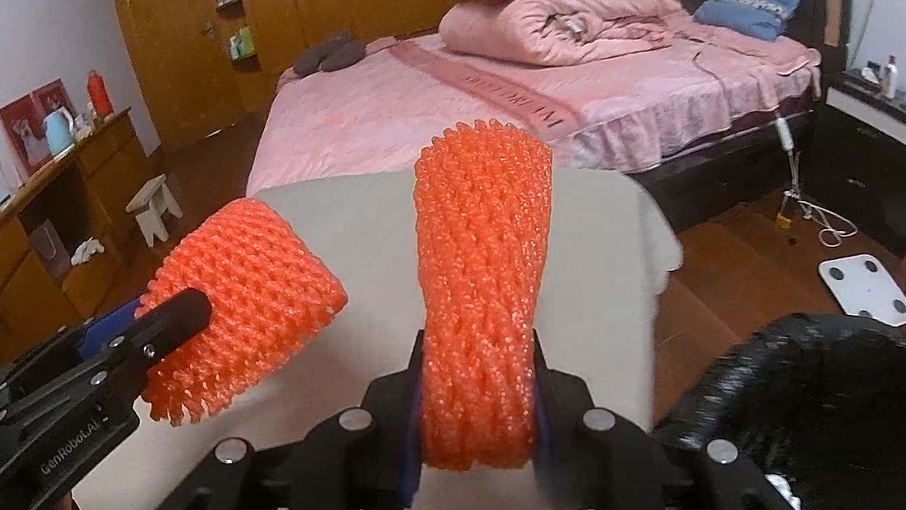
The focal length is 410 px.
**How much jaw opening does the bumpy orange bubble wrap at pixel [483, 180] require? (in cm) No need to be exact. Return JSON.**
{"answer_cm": 3}

